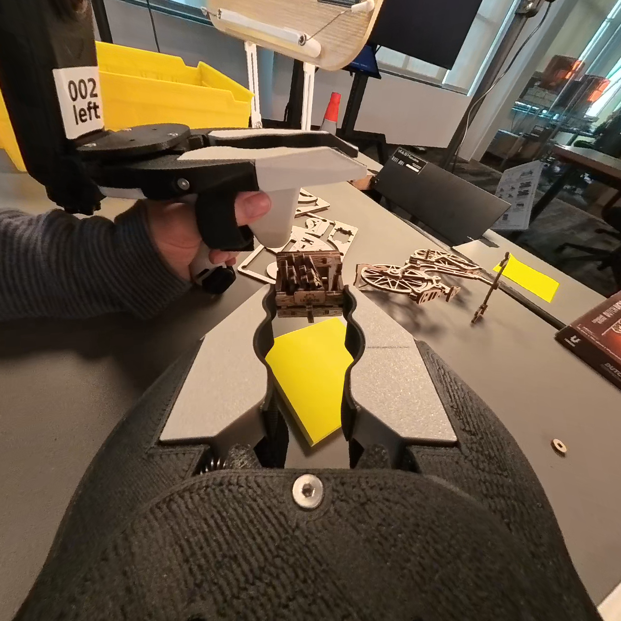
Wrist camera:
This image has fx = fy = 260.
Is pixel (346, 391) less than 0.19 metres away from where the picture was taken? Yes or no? yes
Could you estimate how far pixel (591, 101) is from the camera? 3.921 metres
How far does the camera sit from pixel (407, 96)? 3.381 metres
